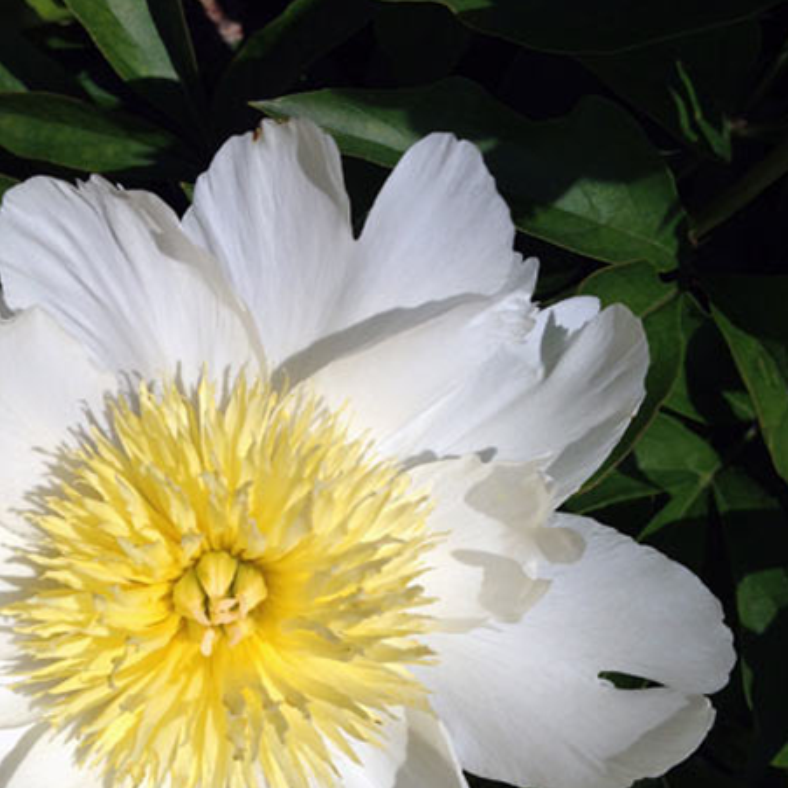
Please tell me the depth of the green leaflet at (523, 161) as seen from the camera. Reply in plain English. The camera sees the green leaflet at (523, 161) at a depth of 0.309 metres.
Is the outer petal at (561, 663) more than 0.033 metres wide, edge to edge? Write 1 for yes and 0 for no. 1
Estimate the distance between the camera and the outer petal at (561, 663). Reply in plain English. From the viewpoint of this photo, the outer petal at (561, 663) is 0.293 metres away.
